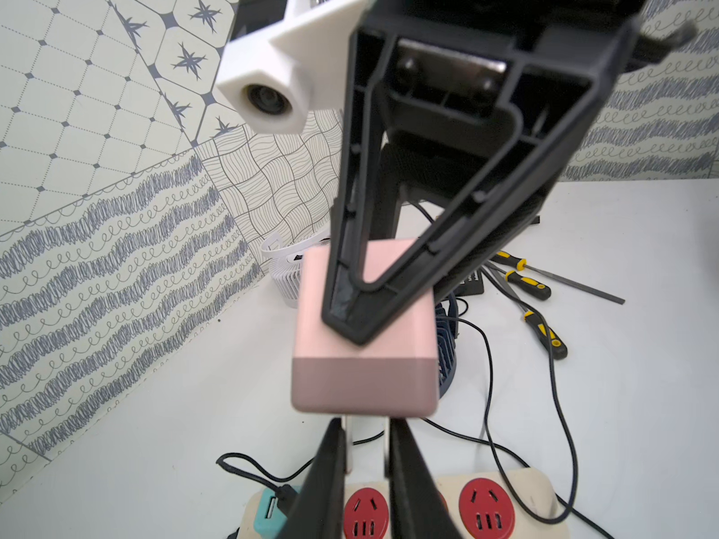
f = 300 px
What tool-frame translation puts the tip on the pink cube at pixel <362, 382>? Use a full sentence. For the jaws to reach the pink cube at pixel <362, 382>, they need to travel 0.1 centimetres left, 2.9 centimetres up and 0.7 centimetres back.
